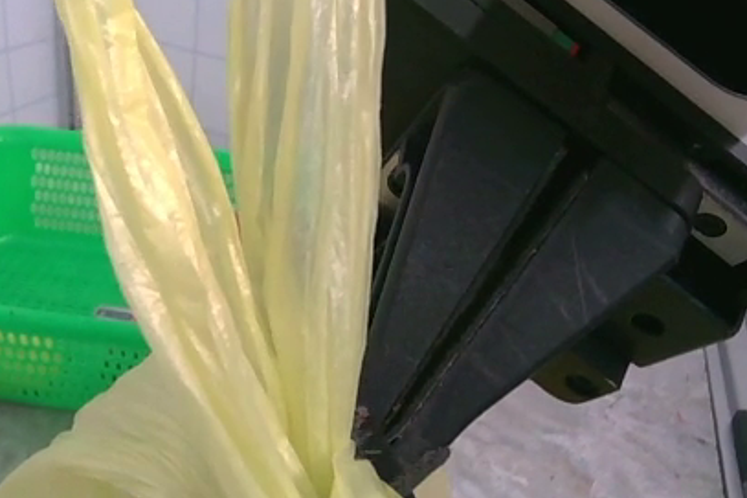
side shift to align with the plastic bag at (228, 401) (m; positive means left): 0.013
